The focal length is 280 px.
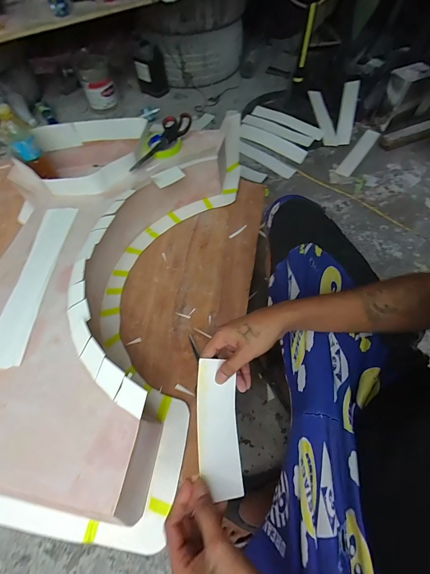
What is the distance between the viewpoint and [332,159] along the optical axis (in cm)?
121.2

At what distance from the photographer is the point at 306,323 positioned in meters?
0.389

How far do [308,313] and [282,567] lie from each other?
1.005ft

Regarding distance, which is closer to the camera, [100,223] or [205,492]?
[205,492]

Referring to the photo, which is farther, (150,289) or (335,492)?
(150,289)

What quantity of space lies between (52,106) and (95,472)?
1.915 meters

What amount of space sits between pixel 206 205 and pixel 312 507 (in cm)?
70.6

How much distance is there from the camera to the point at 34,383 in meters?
0.451

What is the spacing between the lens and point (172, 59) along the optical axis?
144.9 centimetres

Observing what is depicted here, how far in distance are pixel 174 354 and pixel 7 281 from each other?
1.200 ft

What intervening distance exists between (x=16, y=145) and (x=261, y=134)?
3.404ft

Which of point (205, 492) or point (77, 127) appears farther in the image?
point (77, 127)

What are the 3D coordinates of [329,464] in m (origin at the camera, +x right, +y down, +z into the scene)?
(0.144, 0.221, 0.349)

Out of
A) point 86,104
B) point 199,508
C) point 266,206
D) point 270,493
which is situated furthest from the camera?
point 86,104

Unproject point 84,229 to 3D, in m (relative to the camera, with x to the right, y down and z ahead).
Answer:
(-0.296, -0.131, 0.634)

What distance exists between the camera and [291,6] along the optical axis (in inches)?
51.34

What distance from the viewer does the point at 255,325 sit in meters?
0.375

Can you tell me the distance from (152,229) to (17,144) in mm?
369

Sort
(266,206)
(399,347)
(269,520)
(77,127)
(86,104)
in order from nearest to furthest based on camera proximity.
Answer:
(269,520), (399,347), (77,127), (266,206), (86,104)

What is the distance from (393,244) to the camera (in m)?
1.009

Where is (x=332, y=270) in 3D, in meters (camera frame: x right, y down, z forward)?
(0.194, -0.027, 0.461)

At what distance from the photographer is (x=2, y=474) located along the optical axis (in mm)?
385

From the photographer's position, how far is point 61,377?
44.9 cm
